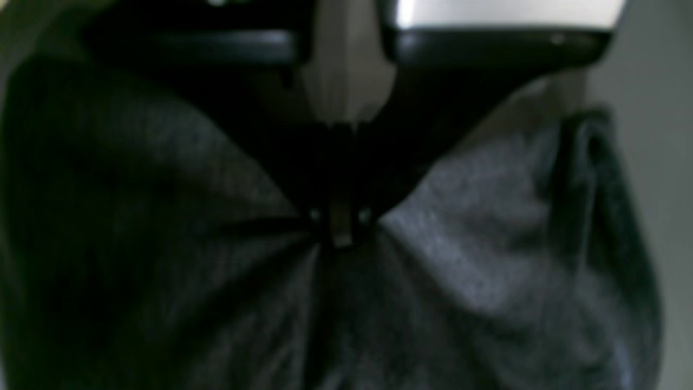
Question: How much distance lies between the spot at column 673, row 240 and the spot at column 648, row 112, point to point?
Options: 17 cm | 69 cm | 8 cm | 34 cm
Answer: 8 cm

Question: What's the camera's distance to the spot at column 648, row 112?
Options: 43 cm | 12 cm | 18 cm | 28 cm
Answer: 18 cm

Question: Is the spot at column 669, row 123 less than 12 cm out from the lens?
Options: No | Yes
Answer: No

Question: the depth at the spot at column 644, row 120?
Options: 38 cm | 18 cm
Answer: 18 cm

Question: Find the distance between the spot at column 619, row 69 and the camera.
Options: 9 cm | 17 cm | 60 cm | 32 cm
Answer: 17 cm

